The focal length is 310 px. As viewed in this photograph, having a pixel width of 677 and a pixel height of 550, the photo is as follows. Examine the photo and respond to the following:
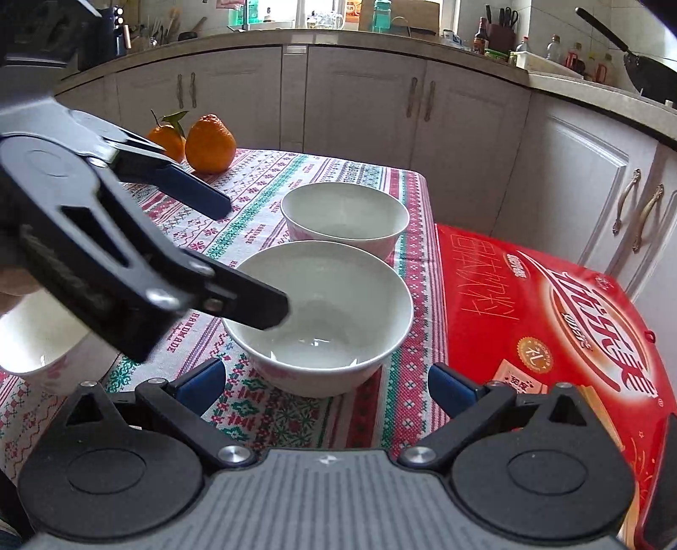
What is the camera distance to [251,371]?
0.193 m

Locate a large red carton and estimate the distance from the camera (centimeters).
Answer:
(550,317), 26.5 centimeters

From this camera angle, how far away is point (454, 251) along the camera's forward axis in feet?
1.115

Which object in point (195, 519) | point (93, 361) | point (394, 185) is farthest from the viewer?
point (394, 185)

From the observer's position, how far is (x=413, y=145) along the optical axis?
95.9cm

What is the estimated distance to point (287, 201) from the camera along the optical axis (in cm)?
26.8

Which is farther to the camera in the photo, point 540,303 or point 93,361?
point 540,303

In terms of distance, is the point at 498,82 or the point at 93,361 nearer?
the point at 93,361

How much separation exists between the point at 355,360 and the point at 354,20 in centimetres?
145.3

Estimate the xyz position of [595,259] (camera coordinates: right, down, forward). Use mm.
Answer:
(558, -65, 478)

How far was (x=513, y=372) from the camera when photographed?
21.7 centimetres

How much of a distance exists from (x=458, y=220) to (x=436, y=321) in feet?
3.279

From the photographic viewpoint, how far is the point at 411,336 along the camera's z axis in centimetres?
22.5

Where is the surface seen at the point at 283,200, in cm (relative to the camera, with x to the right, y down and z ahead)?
(-3.8, -7.7, 26.1)

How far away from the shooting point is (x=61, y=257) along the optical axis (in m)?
0.053

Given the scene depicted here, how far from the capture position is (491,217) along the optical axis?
1063 millimetres

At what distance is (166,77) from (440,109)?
3.269 feet

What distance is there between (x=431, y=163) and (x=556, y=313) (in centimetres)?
86.1
